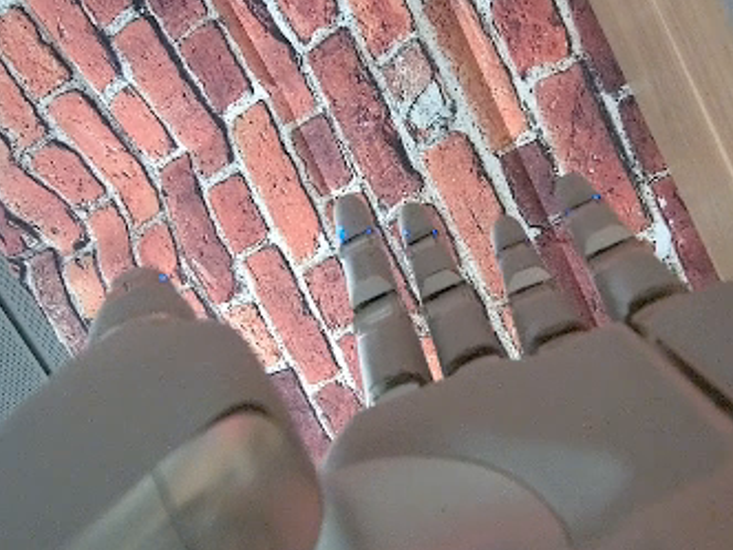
Input: what depth is the spot at (365, 45) at
In millimetres, please.
Output: 539
Input: what depth is the spot at (197, 195) at
In millimetres, please.
Output: 660
Input: what depth is the spot at (188, 166) at
In millimetres, please.
Output: 658
Input: what depth is the spot at (250, 49) at
In millimetres, please.
Output: 582
Input: what depth is the spot at (16, 58) at
In millimetres, please.
Output: 648
